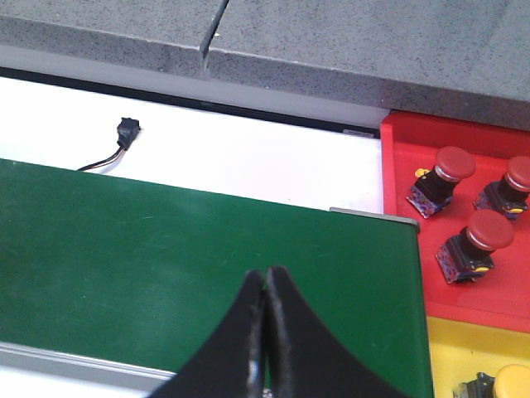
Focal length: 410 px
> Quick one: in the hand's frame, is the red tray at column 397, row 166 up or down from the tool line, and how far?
down 73 millimetres
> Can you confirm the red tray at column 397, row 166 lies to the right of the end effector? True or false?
true
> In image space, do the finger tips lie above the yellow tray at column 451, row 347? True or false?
true
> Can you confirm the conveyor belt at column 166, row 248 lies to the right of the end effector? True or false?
false
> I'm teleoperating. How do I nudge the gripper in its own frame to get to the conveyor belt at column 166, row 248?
left 80 millimetres, then down 84 millimetres, then forward 185 millimetres
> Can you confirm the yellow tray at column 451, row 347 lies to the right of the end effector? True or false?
true
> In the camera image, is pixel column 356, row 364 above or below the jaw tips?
below
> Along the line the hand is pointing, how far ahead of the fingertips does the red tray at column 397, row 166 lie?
365 millimetres
